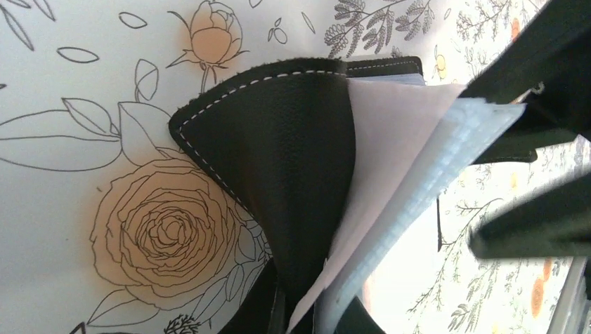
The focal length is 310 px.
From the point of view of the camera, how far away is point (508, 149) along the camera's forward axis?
0.355ft

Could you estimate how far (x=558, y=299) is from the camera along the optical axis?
0.34 meters

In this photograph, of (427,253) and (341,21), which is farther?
(427,253)

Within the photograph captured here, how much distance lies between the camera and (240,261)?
96 millimetres

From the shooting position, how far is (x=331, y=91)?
3.15 inches

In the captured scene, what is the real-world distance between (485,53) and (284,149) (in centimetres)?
20.0

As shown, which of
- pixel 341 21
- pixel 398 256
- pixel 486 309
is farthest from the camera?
pixel 486 309

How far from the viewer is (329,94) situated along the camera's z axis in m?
0.08

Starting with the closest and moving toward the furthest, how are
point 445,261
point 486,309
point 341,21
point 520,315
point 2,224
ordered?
point 2,224, point 341,21, point 445,261, point 486,309, point 520,315

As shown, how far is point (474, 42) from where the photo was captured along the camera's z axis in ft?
0.64

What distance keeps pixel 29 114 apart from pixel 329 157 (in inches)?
2.66

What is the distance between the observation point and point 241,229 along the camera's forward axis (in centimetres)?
9.6

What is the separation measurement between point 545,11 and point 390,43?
0.06 metres

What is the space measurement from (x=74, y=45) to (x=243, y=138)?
0.04 m

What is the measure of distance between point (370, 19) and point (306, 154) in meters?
0.09

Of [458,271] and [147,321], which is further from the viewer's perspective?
[458,271]

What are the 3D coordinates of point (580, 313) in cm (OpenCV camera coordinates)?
(38.1, 19.6, 40.3)

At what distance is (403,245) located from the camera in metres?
0.15

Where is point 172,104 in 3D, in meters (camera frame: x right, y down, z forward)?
(-0.033, -0.017, 0.082)

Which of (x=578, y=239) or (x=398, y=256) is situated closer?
(x=578, y=239)

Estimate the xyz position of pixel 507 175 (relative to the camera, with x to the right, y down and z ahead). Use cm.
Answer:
(16.6, 0.6, 23.5)

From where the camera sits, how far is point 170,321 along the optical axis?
0.08m

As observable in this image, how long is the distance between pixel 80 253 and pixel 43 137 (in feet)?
0.09
